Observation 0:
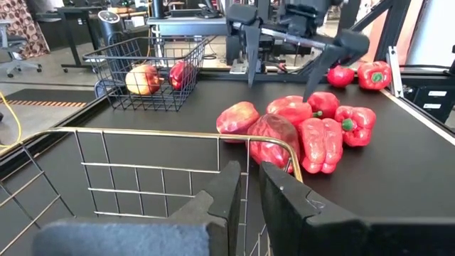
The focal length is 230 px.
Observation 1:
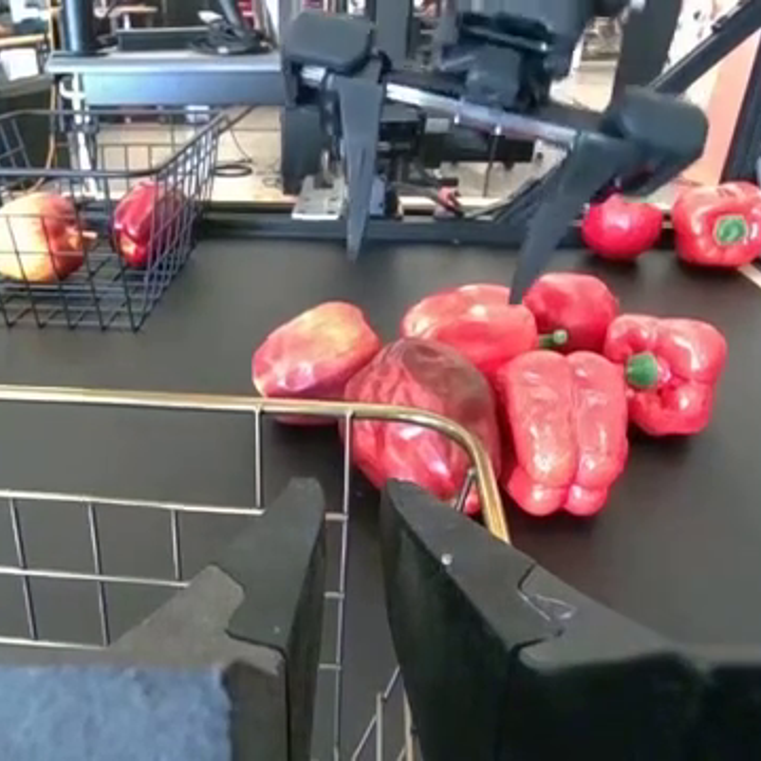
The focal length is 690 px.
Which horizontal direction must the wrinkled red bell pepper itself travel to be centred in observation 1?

Left.

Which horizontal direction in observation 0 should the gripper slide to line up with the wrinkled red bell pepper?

Right.

